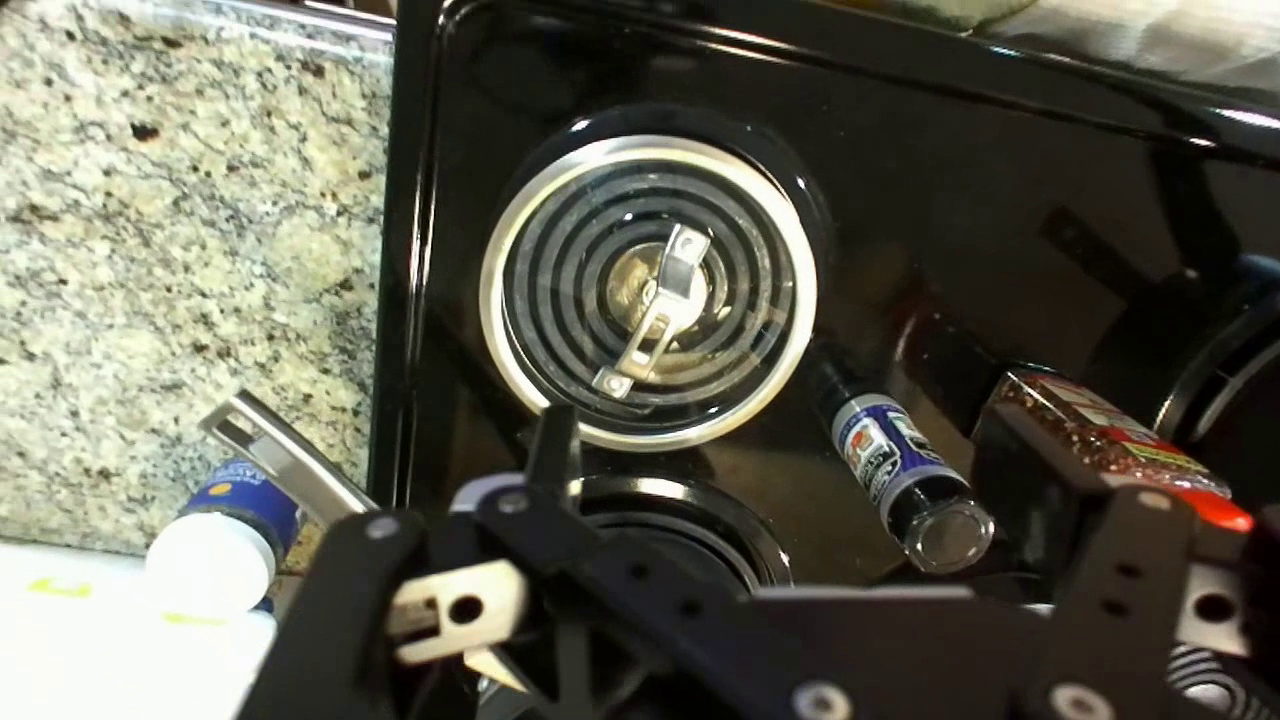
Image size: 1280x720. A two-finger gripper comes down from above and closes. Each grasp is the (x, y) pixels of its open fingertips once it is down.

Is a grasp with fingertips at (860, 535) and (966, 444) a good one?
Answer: Yes

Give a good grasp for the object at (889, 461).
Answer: [[866, 534], [977, 465]]

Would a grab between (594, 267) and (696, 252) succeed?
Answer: No

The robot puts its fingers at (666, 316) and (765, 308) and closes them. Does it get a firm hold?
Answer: No

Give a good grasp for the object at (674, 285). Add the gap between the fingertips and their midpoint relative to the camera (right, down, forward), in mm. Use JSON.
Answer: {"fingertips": [[624, 279], [694, 311]], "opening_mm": 41, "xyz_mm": [7, -34, 377]}

